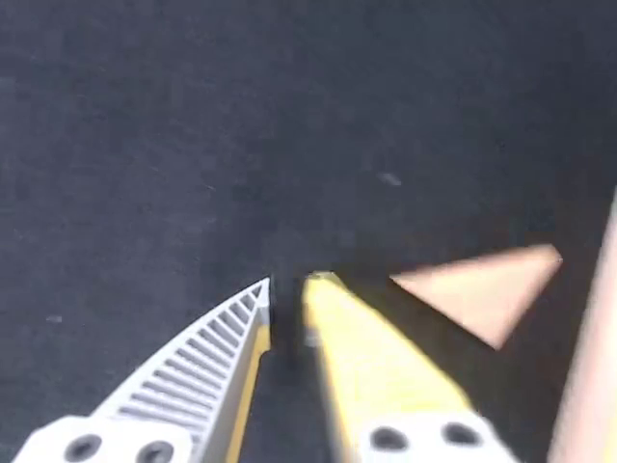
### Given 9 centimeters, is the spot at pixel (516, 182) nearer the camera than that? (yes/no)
no

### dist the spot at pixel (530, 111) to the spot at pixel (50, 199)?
roughly 15.0 centimeters

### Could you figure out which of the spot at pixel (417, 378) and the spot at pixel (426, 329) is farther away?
the spot at pixel (426, 329)

